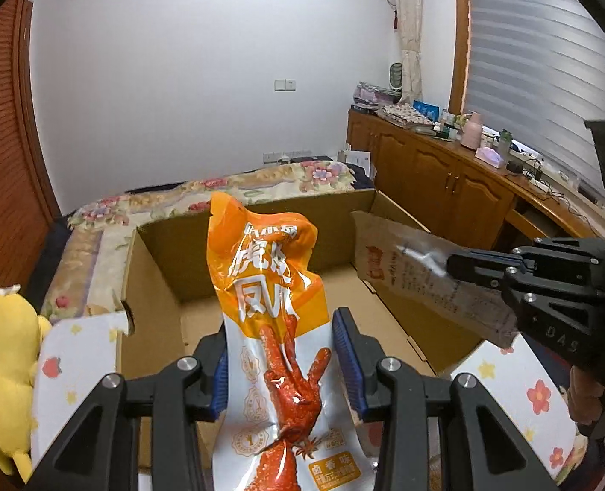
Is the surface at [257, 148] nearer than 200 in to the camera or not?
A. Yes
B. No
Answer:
A
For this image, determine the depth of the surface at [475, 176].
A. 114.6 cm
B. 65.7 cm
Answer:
A
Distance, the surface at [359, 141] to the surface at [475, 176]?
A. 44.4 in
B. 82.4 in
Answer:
A
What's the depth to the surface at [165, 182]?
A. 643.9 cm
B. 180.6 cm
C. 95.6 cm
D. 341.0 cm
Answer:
B
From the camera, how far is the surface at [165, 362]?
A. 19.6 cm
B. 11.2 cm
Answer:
A
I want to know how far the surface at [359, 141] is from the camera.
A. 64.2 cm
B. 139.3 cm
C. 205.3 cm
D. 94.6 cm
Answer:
C
